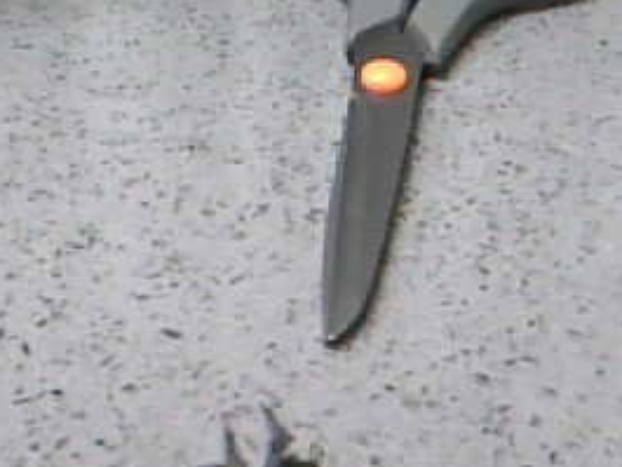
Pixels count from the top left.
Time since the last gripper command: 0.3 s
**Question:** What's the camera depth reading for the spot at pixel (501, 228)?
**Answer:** 228 mm

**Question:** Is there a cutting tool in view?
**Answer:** Yes, there is.

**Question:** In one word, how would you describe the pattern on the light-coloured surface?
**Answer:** Speckled

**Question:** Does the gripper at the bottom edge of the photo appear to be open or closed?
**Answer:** The gripper is only partly visible, but its tips appear close together, so it seems closed or nearly closed.

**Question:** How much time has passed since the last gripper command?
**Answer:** 0.3 s

